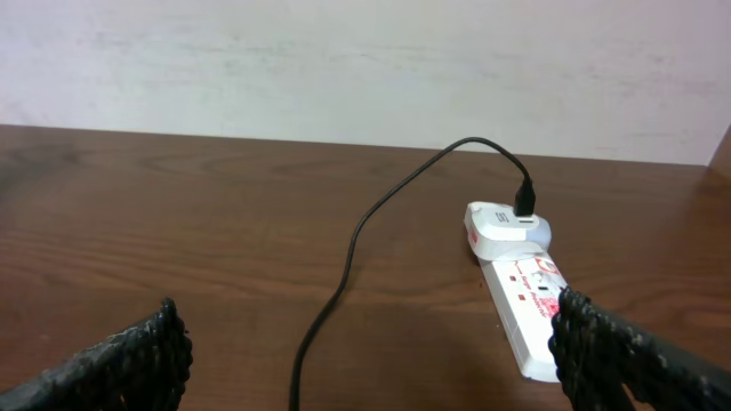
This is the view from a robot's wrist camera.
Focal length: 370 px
- Give an estimate of the distance between the pale wall at (342, 57) and point (225, 103). Tell me briefly.
- Looks like 19.8 cm.
- what depth is the socket strip at (520, 298) at
Answer in a sentence.
- It's roughly 29.8 cm from the lens.
- What depth does the camera see point (64, 125) at? Answer in a sentence.
- The depth is 61.0 cm.
- Find the depth of the pale wall at (342, 57). Tell me briefly.
- Depth: 54.3 cm.
- distance from camera to point (602, 62)? Tell me briefly.
- Close to 53.6 cm.
- Distance of point (191, 325) from the lens? Tell me briefly.
- About 29.3 cm from the camera.
